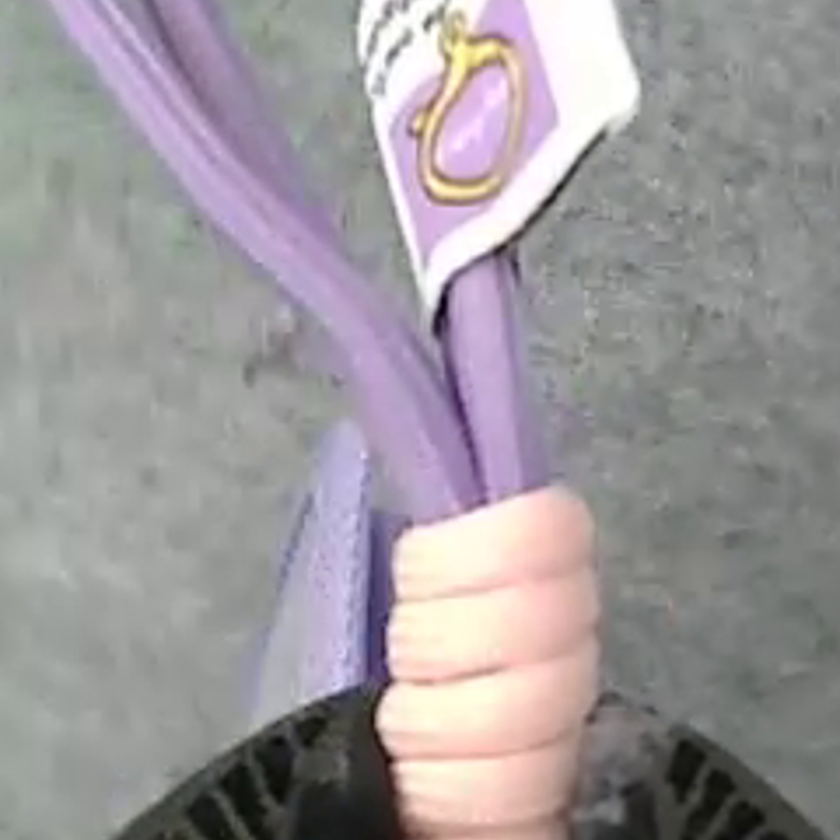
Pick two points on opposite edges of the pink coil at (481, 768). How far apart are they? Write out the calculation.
Real size ≈ 1.4 cm
Edges: (392, 761), (574, 776)
Size in the image = sqrt((574 - 392)^2 + (776 - 761)^2) = 183 px
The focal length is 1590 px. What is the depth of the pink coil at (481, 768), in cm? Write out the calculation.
Distance = focal length * real size / size in the image = 1590 * 1.4 / 183 = 12.2 cm
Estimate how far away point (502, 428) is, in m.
0.124
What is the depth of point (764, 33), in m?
0.355
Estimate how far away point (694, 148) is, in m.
0.350
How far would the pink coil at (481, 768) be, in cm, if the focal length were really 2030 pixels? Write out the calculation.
Distance = focal length * real size / size in the image = 2030 * 1.4 / 183 = 15.5 cm
